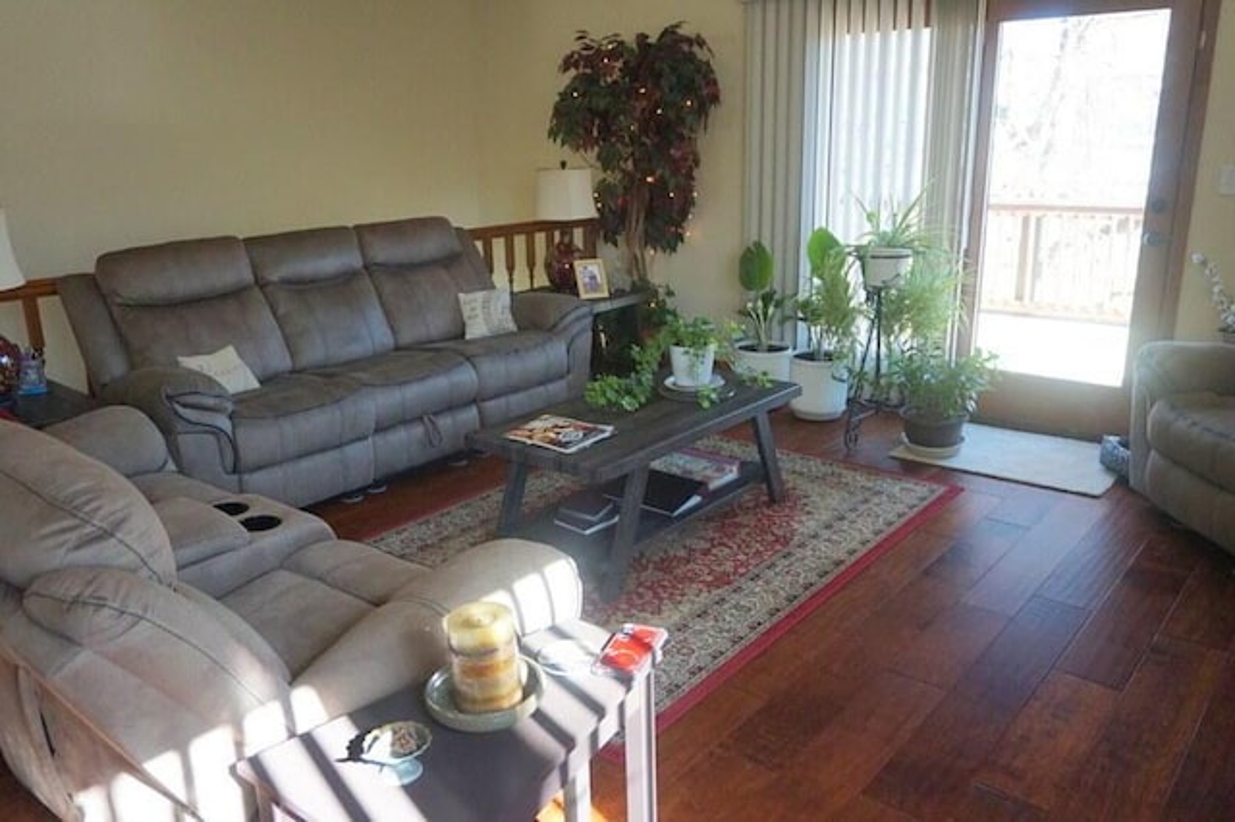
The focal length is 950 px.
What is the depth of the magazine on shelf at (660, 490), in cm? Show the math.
Edge pixels: (612, 481), (699, 503)
True span ≈ 31.9 cm
Span in pixels = √((699 − 612)² + (503 − 481)²) = 90 px
Distance = focal length × true span ÷ span in pixels = 950 × 31.9 ÷ 90 = 336.7 cm
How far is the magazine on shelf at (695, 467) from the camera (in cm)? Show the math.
Edge pixels: (656, 460), (737, 478)
True span ≈ 32.4 cm
Span in pixels = √((737 − 656)² + (478 − 460)²) = 83 px
Distance = focal length × true span ÷ span in pixels = 950 × 32.4 ÷ 83 = 370.8 cm
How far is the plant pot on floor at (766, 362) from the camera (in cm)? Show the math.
Edge pixels: (733, 358), (791, 363)
True span ≈ 29.1 cm
Span in pixels = √((791 − 733)² + (363 − 358)²) = 58 px
Distance = focal length × true span ÷ span in pixels = 950 × 29.1 ÷ 58 = 476.6 cm
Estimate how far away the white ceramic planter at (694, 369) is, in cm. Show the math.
Edge pixels: (670, 363), (714, 363)
True span ≈ 15.9 cm
Span in pixels = 714 − 670 = 44 px
Distance = focal length × true span ÷ span in pixels = 950 × 15.9 ÷ 44 = 343.3 cm
